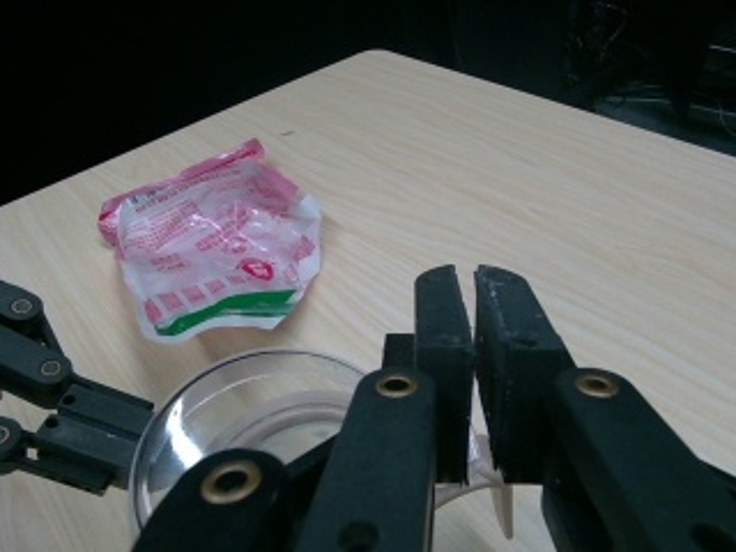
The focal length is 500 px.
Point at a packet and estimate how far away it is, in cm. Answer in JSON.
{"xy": [210, 231], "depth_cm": 35.6}
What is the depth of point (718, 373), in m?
0.278
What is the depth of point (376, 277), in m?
0.354
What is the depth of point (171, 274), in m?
0.315
